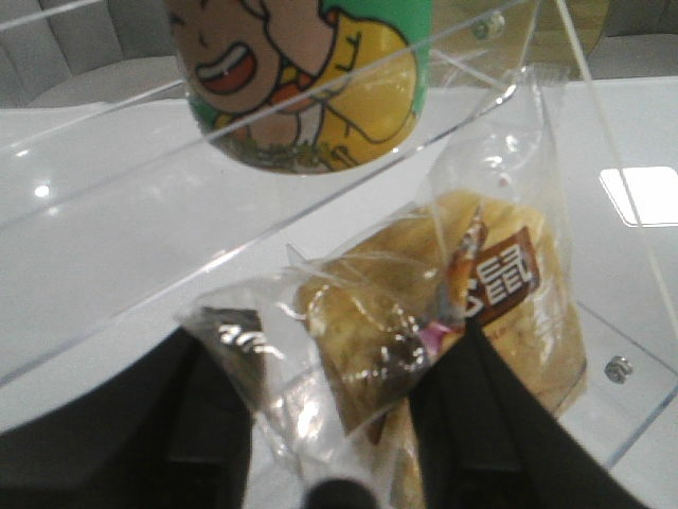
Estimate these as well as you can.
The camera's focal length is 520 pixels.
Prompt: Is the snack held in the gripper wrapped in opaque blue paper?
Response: No, it is wrapped in clear plastic, not opaque blue paper.

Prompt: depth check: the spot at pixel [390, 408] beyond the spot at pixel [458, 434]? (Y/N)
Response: Y

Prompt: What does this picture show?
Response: A dark gripper is at a plastic-wrapped golden-brown food item with a brown label, beside clear panels and a container with a cartoon on it, above a white surface.

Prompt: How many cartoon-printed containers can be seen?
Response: There is one cartoon-printed container.

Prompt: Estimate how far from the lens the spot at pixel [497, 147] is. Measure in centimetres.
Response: The spot at pixel [497, 147] sits about 16.3 centimetres away.

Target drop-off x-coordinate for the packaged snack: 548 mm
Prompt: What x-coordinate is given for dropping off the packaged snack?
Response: The given drop-off x-coordinate is 548 mm.

